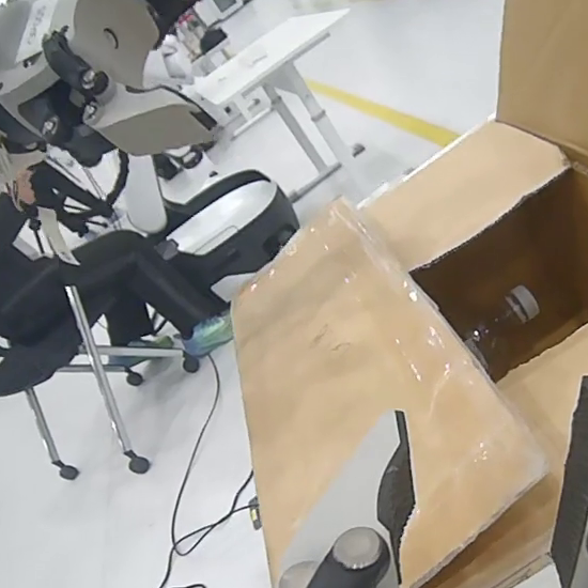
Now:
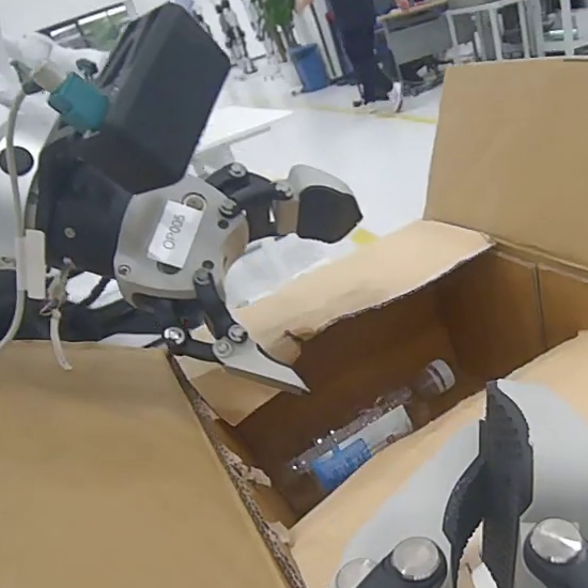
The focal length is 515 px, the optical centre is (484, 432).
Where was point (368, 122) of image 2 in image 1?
[434, 1]
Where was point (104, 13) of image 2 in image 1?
out of view
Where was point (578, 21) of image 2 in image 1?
out of view
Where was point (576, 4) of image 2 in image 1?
out of view
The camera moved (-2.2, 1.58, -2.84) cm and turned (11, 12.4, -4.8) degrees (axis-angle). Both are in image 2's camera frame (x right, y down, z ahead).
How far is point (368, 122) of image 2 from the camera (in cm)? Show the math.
Match in image 1: (434, 1)
Lens distortion: too large to triangulate
Depth: about 421.8 cm
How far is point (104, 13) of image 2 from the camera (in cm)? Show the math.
Match in image 1: out of view, so can't triangulate
Depth: about 547.2 cm
